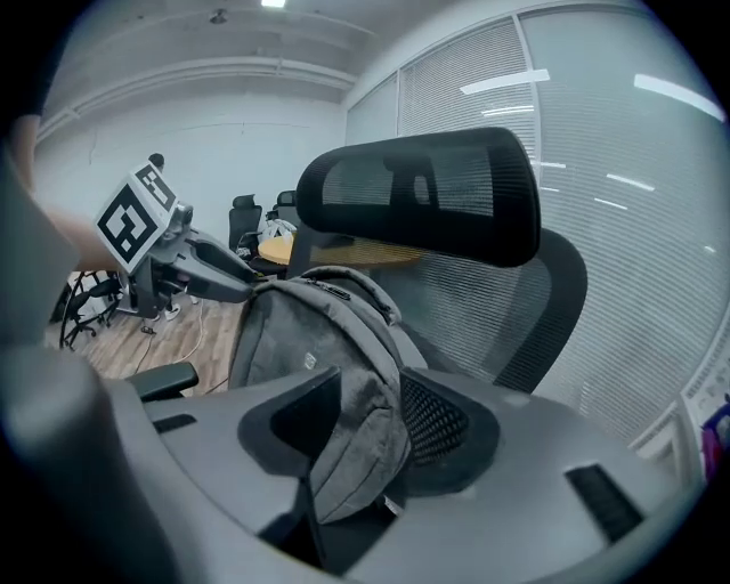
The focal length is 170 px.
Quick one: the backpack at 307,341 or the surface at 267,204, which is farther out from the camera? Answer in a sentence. I think the surface at 267,204.
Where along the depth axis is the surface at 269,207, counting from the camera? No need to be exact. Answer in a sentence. It's 2002 mm away.
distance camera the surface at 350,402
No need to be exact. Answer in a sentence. It's roughly 161 mm from the lens.
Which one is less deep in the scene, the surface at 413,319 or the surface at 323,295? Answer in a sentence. It's the surface at 323,295.
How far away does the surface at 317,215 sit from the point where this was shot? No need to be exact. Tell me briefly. Maybe 296 mm.
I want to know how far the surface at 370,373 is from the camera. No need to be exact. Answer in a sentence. That's 147 mm.
